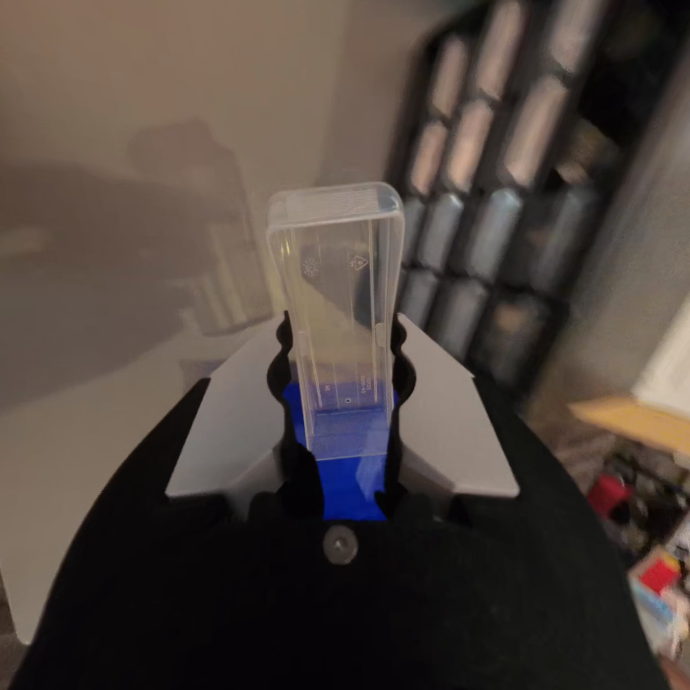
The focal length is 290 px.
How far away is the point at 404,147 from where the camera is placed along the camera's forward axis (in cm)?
27.5

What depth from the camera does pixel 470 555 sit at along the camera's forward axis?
1.89 inches

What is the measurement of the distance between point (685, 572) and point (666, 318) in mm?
4913

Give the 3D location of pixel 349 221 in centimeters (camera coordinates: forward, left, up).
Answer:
(11.0, -0.2, 4.7)

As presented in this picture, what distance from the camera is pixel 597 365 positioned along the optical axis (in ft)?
0.594

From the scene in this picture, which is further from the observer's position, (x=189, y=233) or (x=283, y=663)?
(x=189, y=233)

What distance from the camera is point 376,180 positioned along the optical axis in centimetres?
29.4

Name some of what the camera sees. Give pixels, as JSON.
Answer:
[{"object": "blue bin", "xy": [347, 489]}, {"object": "clear plastic drawer", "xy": [335, 317]}]

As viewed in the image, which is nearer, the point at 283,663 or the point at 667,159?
the point at 283,663

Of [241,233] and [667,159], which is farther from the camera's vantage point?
[241,233]

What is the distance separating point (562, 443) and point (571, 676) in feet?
10.528

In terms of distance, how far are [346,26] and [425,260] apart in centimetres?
20.0

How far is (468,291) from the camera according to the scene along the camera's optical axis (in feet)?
0.670

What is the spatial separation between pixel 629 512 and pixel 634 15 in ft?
15.604

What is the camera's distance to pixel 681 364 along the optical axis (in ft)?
0.957

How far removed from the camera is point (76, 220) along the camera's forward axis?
0.207 m

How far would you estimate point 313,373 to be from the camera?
0.153 meters

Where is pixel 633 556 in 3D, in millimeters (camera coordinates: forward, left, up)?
(2142, -2131, -1562)
